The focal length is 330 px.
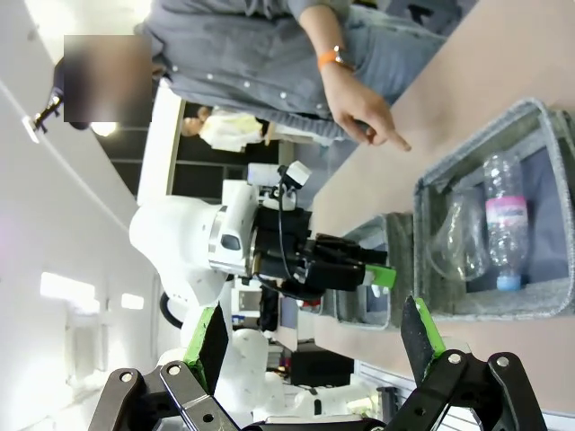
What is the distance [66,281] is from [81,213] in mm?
711

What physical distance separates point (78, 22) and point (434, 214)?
3.190m

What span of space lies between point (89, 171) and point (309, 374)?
279.5cm

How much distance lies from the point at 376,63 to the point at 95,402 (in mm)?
3605

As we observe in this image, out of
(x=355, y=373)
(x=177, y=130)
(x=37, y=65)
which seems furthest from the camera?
(x=177, y=130)

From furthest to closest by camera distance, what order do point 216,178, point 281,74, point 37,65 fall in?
point 216,178 > point 37,65 > point 281,74

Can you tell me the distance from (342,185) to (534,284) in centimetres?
76.1

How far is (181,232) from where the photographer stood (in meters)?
0.391

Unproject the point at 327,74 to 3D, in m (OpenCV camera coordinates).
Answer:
(0.069, -0.244, 0.500)

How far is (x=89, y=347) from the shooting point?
2683mm

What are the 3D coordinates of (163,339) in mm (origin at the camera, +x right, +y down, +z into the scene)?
(-2322, 2198, 5697)

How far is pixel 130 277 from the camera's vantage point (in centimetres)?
434.1

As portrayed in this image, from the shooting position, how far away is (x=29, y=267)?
1.810 metres

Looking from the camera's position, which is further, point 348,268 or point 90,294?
point 90,294

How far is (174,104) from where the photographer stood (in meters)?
6.016

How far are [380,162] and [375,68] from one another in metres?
0.233

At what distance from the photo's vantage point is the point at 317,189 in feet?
14.360

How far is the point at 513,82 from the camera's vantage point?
0.346m

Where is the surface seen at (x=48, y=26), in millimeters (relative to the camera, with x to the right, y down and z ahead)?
(-1856, -1544, 1726)

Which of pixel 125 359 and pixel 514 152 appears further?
pixel 125 359

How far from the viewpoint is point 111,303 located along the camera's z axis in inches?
138.22

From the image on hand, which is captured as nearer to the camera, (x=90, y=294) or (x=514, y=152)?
(x=514, y=152)

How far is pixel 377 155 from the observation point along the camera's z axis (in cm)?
79.4
